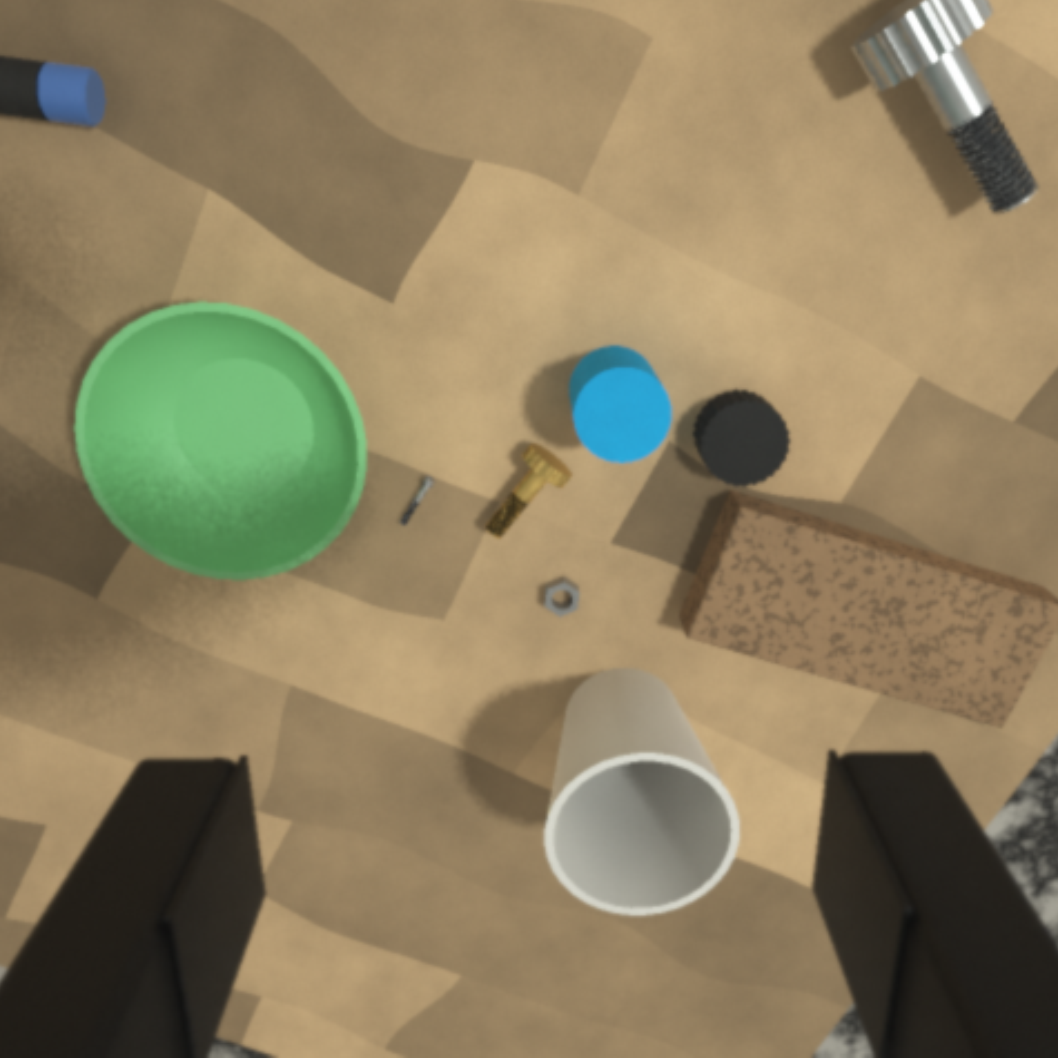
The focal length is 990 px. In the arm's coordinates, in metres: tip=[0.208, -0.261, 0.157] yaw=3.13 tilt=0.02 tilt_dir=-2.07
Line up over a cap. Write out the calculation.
Cap: at (740, 437)
Going straight down, the gripper lands at: (530, 391)
Error right in the picture ≈ 0.075 m
Error up in the picture ≈ -0.013 m
Picture right, in the arm's axes = (cos(yaw), sin(yaw)) = (cos(3.13), sin(3.13)) = (-1.000, 0.012)
Picture up, in the arm's axes = (-sin(yaw), cos(yaw)) = (-0.012, -1.000)
Move = error right * picture right + error up * picture up = 0.075 * (-1.000, 0.012) + (-0.013) * (-0.012, -1.000) = (-0.075, 0.014) m
New position = tip + move = (0.208, -0.261) + (-0.075, 0.014) = (0.133, -0.247) m
Length of the move = sqrt((-0.075)^2 + 0.014^2) = 0.076 m
Lined up before moving (within 0.02 m)? 0.076 >= 0.02, so no
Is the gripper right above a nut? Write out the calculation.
Nut: at (562, 606)
Going straight down, the gripper lands at: (530, 391)
Error right in the picture ≈ 0.012 m
Error up in the picture ≈ -0.085 m
Picture right, in the arm's axes = (cos(yaw), sin(yaw)) = (cos(3.13), sin(3.13)) = (-1.000, 0.012)
Picture up, in the arm's axes = (-sin(yaw), cos(yaw)) = (-0.012, -1.000)
Move = error right * picture right + error up * picture up = 0.012 * (-1.000, 0.012) + (-0.085) * (-0.012, -1.000) = (-0.011, 0.085) m
New position = tip + move = (0.208, -0.261) + (-0.011, 0.085) = (0.197, -0.176) m
Length of the move = sqrt((-0.011)^2 + 0.085^2) = 0.086 m
Lined up (within 0.02 m)? 0.086 >= 0.02, so no
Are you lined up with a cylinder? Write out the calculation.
Cylinder: at (618, 404)
Going straight down, the gripper lands at: (530, 391)
Error right in the picture ≈ 0.029 m
Error up in the picture ≈ 0.004 m
Picture right, in the arm's axes = (cos(yaw), sin(yaw)) = (cos(3.13), sin(3.13)) = (-1.000, 0.012)
Picture up, in the arm's axes = (-sin(yaw), cos(yaw)) = (-0.012, -1.000)
Move = error right * picture right + error up * picture up = 0.029 * (-1.000, 0.012) + 0.004 * (-0.012, -1.000) = (-0.029, -0.004) m
New position = tip + move = (0.208, -0.261) + (-0.029, -0.004) = (0.179, -0.265) m
Length of the move = sqrt((-0.029)^2 + (-0.004)^2) = 0.029 m
Lined up (within 0.02 m)? 0.029 >= 0.02, so no
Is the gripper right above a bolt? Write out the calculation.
Bolt: at (529, 486)
Going straight down, the gripper lands at: (530, 391)
Error right in the picture ≈ -0.001 m
Error up in the picture ≈ -0.033 m
Picture right, in the arm's axes = (cos(yaw), sin(yaw)) = (cos(3.13), sin(3.13)) = (-1.000, 0.012)
Picture up, in the arm's axes = (-sin(yaw), cos(yaw)) = (-0.012, -1.000)
Move = error right * picture right + error up * picture up = -0.001 * (-1.000, 0.012) + (-0.033) * (-0.012, -1.000) = (0.001, 0.033) m
New position = tip + move = (0.208, -0.261) + (0.001, 0.033) = (0.209, -0.228) m
Length of the move = sqrt(0.001^2 + 0.033^2) = 0.033 m
Lined up (within 0.02 m)? 0.033 >= 0.02, so no
